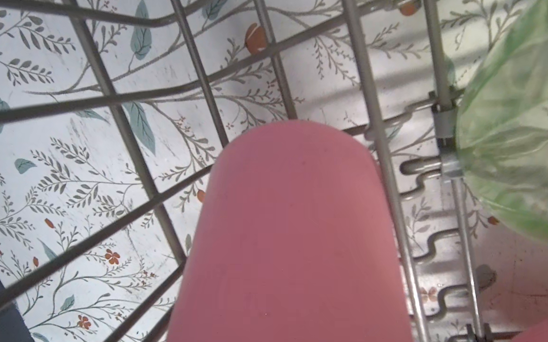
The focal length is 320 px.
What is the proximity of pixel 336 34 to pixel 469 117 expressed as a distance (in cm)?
8.1

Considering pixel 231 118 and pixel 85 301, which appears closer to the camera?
pixel 231 118

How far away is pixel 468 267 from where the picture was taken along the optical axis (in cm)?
16.2

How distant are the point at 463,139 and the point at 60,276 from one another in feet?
1.109

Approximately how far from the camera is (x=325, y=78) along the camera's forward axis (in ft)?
0.589

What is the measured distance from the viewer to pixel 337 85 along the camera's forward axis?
17.8 centimetres

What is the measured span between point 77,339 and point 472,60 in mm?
392

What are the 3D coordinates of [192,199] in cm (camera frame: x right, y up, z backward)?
(-5.7, -2.0, -22.9)

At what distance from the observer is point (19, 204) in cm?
28.7

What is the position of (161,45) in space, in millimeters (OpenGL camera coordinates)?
(-68, 71, -206)

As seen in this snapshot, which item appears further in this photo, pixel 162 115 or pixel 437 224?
pixel 162 115

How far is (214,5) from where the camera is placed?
18.9cm

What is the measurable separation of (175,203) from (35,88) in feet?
0.420

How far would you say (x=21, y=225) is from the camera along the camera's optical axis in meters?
0.294

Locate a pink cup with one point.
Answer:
(286, 260)

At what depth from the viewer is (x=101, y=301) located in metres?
0.289

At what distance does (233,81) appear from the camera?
0.647ft

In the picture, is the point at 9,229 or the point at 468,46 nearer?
the point at 468,46
